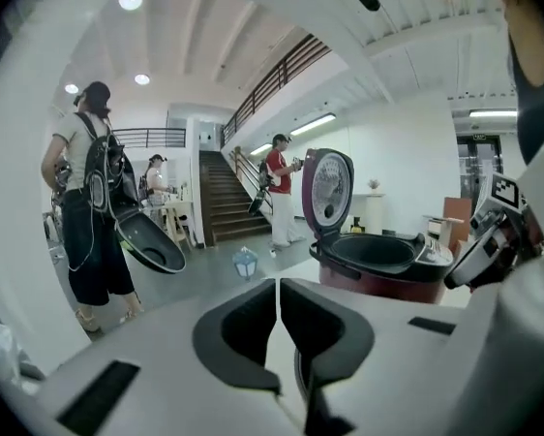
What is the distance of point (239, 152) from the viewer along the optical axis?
405.3 cm

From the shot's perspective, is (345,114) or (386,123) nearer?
(386,123)

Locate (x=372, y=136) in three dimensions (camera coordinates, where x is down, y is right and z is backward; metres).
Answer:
(-1.455, 1.804, -2.071)

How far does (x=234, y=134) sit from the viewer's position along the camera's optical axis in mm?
4017

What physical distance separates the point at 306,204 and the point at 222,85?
6.675 metres

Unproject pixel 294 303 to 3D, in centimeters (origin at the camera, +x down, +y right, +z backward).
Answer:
(5.5, 1.4, -8.6)

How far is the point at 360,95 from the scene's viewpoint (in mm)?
1823

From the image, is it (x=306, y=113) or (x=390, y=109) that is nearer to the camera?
(x=390, y=109)

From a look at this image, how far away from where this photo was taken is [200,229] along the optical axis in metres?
2.102

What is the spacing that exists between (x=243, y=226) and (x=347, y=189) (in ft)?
8.285

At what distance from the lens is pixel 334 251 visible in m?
0.369

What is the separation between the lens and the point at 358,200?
2.425m

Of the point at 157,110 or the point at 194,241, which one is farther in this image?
the point at 157,110

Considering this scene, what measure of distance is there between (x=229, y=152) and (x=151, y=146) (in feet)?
8.554

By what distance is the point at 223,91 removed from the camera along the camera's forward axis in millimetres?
4355

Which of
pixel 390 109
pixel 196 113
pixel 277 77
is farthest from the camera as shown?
pixel 196 113

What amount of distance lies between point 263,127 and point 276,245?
2637mm

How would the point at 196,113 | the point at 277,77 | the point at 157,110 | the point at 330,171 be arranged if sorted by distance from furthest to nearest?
the point at 196,113 → the point at 157,110 → the point at 277,77 → the point at 330,171

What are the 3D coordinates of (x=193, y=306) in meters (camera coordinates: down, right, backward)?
(0.046, -0.041, -0.065)

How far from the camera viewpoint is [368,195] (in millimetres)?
2114

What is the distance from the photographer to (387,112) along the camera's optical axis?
5.628 feet

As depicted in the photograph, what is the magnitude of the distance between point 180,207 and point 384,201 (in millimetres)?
3361

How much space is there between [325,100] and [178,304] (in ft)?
10.253
